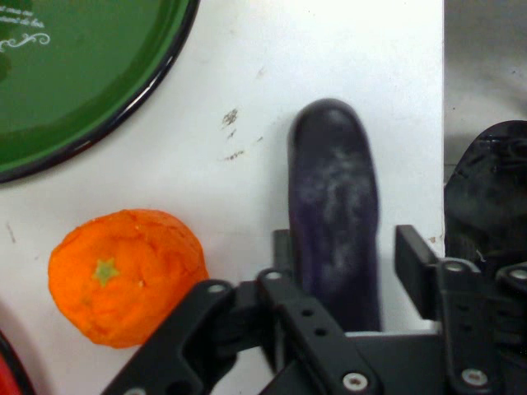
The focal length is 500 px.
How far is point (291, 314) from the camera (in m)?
0.12
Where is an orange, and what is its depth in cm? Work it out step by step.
Pixel: (123, 276)
Opposite edges: (71, 323), (176, 217)
Span in the image = sqrt((176 - 71)**2 + (323 - 217)**2) = 149 px
True span ~ 6.1 cm
Depth = focal length * true span / span in the image = 500 * 6.1 / 149 = 20.5 cm
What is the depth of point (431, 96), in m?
0.25
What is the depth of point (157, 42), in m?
0.25
